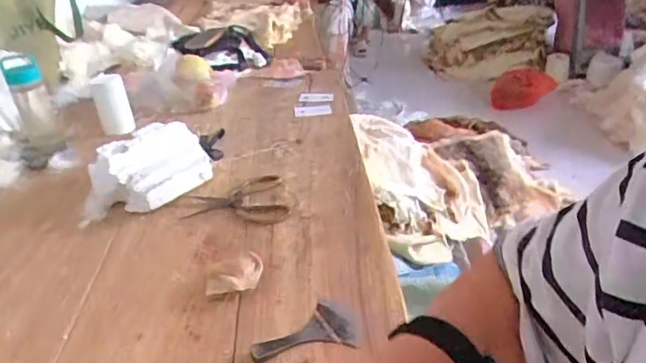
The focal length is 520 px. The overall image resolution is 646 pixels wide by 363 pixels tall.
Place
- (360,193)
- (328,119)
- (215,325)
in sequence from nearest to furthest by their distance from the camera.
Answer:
(215,325), (360,193), (328,119)

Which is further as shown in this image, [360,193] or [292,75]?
[292,75]

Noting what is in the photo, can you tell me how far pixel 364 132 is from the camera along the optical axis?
156.7cm

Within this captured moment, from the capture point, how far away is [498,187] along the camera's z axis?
194.9cm

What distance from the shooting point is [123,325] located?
609mm

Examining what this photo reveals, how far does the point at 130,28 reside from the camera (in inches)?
59.57

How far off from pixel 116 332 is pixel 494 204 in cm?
158.1

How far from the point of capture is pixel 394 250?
4.640 feet

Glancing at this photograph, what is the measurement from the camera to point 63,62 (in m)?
1.391

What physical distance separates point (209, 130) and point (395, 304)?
0.608m

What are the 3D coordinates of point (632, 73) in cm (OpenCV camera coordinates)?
(140.4, -48.9, 236.0)

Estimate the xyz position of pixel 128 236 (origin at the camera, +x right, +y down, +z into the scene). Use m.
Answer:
(-0.297, 0.085, 0.796)

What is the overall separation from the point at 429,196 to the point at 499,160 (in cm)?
76.4

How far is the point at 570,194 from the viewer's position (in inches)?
82.52

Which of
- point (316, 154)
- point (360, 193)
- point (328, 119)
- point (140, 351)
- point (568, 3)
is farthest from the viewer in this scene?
point (568, 3)

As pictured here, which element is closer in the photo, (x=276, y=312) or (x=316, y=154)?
(x=276, y=312)

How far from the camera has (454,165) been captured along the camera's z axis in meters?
1.629

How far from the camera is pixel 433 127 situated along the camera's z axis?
7.089ft

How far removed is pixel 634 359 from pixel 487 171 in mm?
1823

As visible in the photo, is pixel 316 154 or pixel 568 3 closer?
pixel 316 154

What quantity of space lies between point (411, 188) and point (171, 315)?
908mm

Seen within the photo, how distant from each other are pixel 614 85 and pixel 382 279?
2.216 m

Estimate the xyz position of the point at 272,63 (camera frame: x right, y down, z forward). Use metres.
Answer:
(-0.144, -0.339, 1.491)
